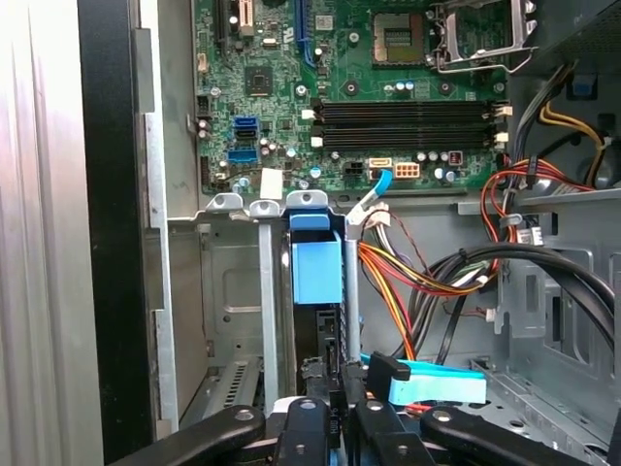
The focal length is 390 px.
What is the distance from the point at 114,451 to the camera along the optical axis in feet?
0.47

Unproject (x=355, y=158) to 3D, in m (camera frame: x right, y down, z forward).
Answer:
(0.035, -0.062, 0.300)

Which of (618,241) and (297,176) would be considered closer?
(618,241)

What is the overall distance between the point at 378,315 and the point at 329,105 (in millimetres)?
174

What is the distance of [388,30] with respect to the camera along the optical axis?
0.978ft

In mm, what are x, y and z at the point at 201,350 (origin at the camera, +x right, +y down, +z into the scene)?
(-82, 85, 287)

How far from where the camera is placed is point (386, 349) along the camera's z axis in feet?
1.06

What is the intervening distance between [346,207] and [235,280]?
0.11 m

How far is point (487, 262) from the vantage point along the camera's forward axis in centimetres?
29.4

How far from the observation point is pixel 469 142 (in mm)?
299

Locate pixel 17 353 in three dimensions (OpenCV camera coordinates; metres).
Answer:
(-0.240, 0.095, 0.311)

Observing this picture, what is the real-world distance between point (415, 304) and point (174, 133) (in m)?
0.20

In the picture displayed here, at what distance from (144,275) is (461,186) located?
0.826 ft

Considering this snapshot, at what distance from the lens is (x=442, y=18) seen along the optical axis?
29.5 cm

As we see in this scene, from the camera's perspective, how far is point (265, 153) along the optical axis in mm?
290

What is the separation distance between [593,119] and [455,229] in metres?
0.15

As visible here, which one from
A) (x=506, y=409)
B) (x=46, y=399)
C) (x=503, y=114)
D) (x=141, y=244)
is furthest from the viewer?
(x=46, y=399)

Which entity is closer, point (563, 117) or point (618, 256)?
point (618, 256)

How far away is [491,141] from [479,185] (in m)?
0.04

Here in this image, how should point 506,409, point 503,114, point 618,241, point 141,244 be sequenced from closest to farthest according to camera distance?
point 141,244 → point 618,241 → point 506,409 → point 503,114

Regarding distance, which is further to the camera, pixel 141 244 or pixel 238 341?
pixel 238 341

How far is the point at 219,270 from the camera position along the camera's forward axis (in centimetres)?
31.5

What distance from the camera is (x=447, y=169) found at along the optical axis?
304mm
